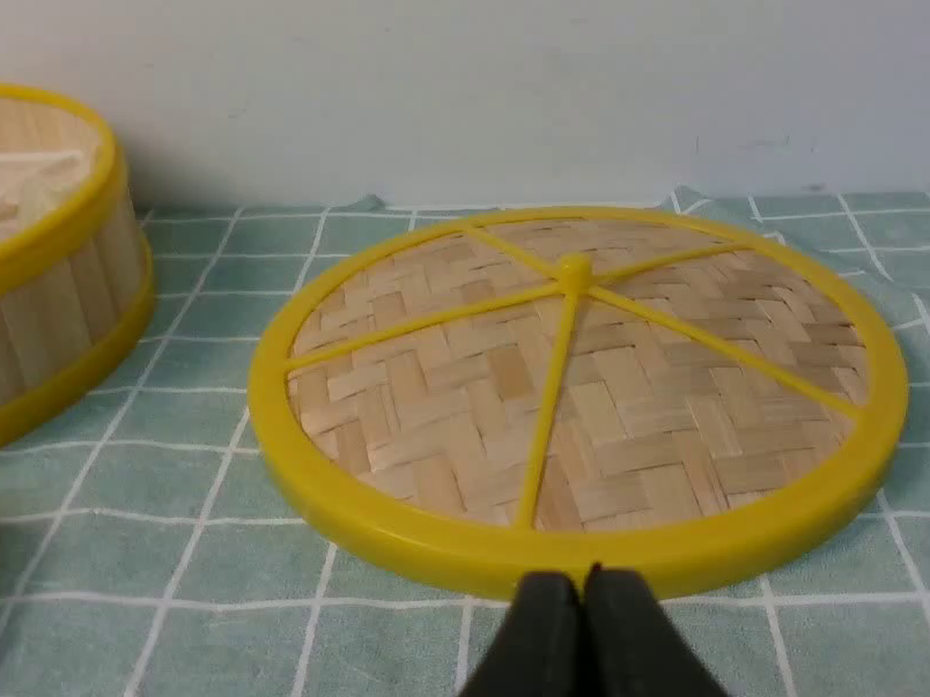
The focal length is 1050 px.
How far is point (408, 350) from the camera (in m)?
0.38
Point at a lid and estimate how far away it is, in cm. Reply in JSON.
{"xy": [593, 379], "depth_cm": 35.8}
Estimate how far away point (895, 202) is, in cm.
54.0
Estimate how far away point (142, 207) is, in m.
0.55
